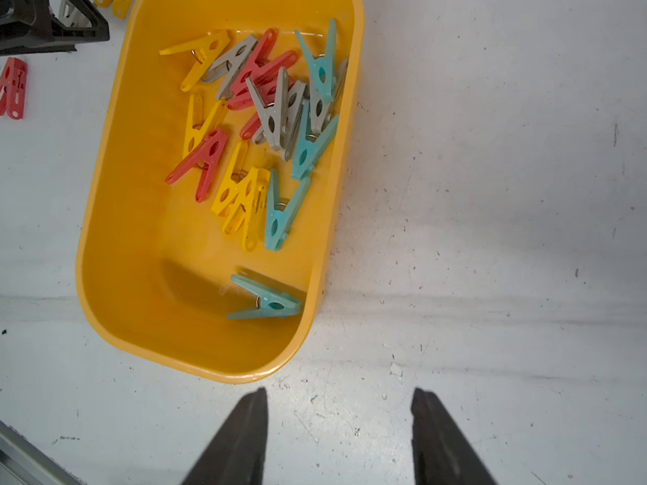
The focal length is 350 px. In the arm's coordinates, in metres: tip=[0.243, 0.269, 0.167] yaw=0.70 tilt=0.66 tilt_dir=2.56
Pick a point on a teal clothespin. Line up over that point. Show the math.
Teal clothespin: pixel (280, 215)
Spot straight below the gripper: (390, 328)
Offset right in the picture ≈ -0.079 m
Offset up in the picture ≈ 0.073 m
Picture right, in the arm's axes = (cos(yaw), sin(yaw)) = (cos(0.70), sin(0.70)) = (0.765, 0.644)
Picture up, in the arm's axes = (-sin(yaw), cos(yaw)) = (-0.644, 0.765)
Move = offset right * picture right + offset up * picture up = -0.079 * (0.765, 0.644) + 0.073 * (-0.644, 0.765) = (-0.107, 0.005) m
Target = tip + move = (0.243, 0.269) + (-0.107, 0.005) = (0.136, 0.274) m
Distance to move = sqrt((-0.107)^2 + 0.005^2) = 0.107 m
Lined up already (within 0.02 m)? 0.107 >= 0.02, so no
